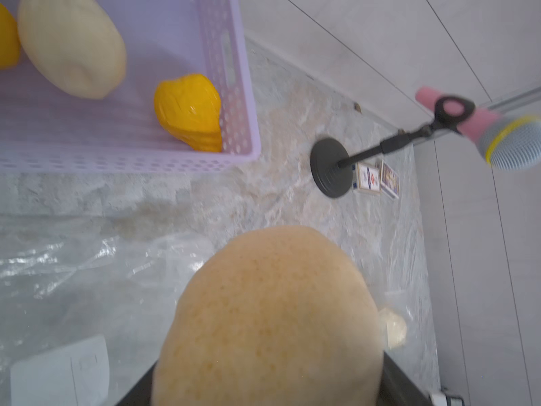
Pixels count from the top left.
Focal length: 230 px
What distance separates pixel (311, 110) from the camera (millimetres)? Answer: 451 millimetres
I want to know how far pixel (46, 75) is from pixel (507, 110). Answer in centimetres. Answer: 88.9 centimetres
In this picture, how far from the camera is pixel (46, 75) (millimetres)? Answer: 208 millimetres
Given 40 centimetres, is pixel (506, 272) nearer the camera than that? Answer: Nope
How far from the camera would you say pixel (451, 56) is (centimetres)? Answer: 45.4 centimetres
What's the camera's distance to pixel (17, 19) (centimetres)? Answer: 19.3 centimetres
